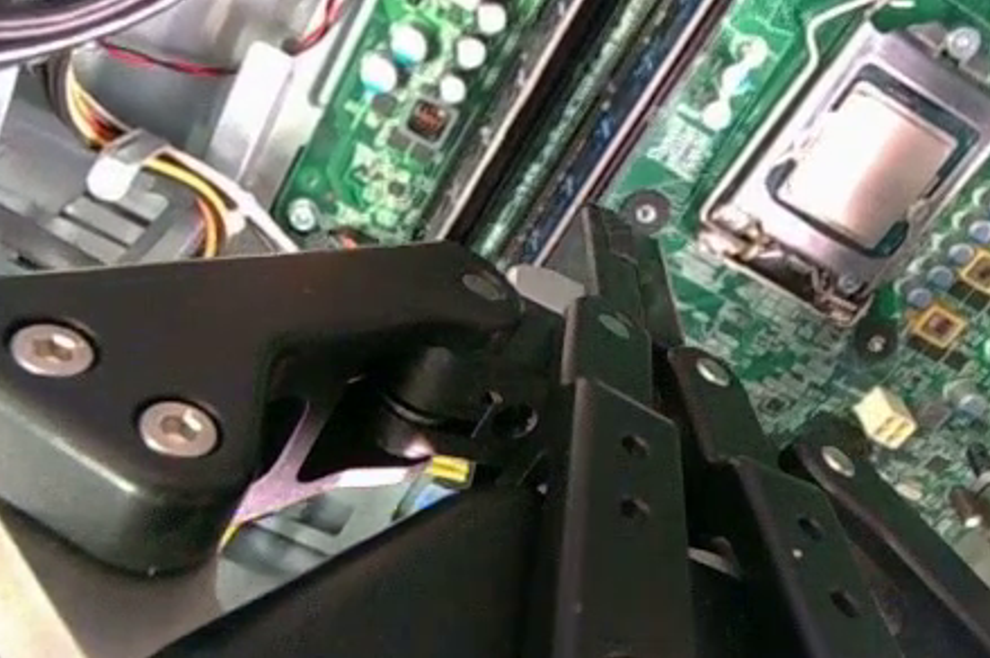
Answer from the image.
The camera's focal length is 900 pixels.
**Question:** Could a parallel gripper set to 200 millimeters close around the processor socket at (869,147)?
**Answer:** Yes.

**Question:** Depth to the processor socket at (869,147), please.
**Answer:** 21.0 centimeters.

